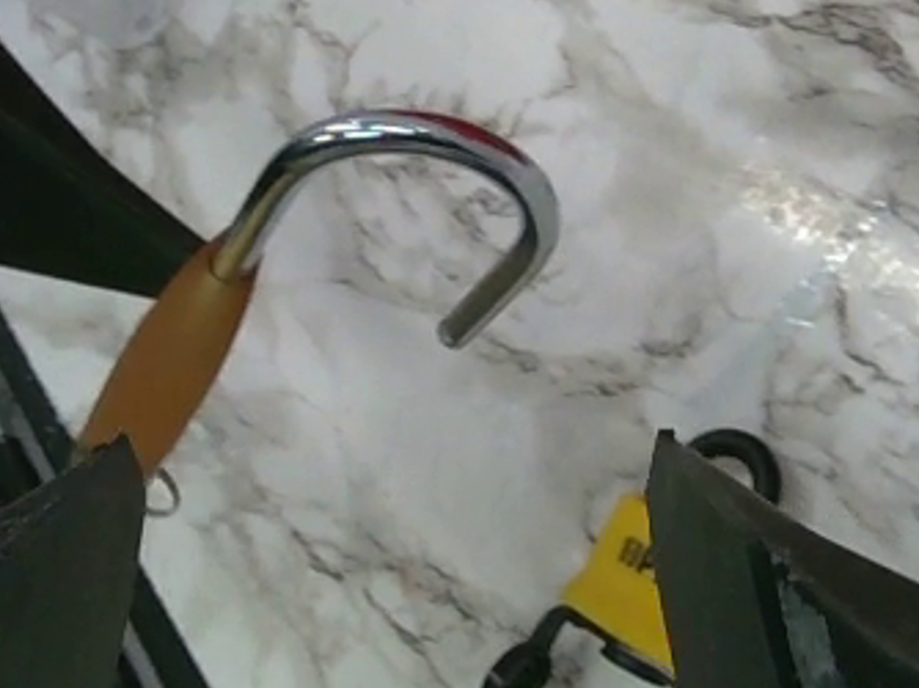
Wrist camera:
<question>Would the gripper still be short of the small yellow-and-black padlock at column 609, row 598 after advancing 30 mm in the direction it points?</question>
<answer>Yes.</answer>
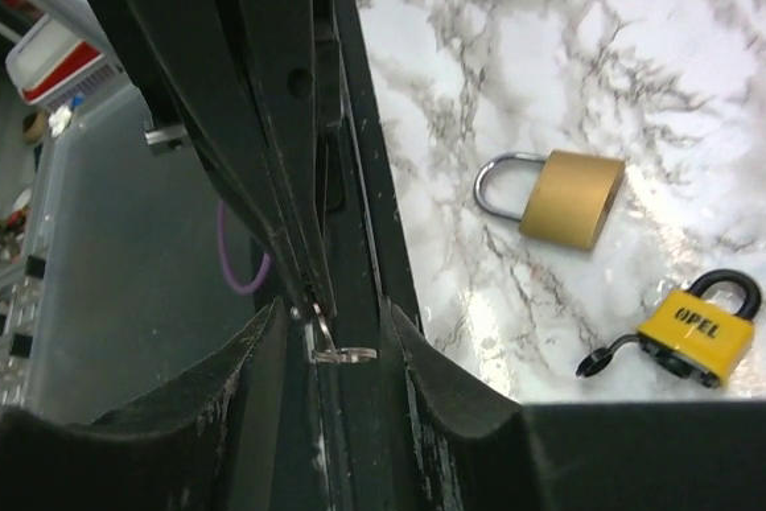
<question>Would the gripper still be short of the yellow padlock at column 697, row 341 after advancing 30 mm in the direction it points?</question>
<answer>Yes.</answer>
